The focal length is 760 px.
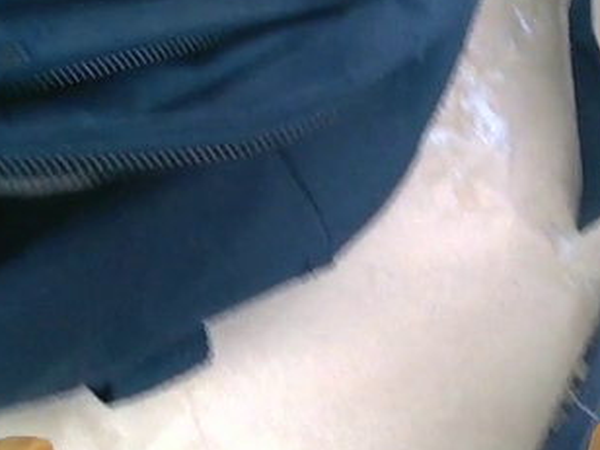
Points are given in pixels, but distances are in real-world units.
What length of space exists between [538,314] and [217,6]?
0.473 ft

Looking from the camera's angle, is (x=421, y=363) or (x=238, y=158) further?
(x=421, y=363)

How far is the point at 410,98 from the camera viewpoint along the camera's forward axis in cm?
19.9

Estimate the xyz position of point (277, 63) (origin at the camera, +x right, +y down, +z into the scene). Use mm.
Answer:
(-4, -32, 149)

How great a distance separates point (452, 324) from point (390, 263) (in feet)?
0.087

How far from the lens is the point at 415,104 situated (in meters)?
0.202

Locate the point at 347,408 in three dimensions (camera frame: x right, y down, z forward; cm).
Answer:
(1.3, 5.0, 21.2)

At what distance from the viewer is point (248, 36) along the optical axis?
0.159 metres

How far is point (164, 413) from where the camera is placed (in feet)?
0.640

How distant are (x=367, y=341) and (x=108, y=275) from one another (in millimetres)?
94

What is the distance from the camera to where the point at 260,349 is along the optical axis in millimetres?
207

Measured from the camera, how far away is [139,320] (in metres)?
0.153

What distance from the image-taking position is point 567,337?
0.792 feet

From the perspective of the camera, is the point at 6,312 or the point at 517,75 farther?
the point at 517,75

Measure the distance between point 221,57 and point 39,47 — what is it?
3.5 centimetres

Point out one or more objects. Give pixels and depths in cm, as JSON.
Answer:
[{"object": "bag", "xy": [45, 16], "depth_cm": 14.5}]

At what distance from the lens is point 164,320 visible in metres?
0.156

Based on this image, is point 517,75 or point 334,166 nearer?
point 334,166
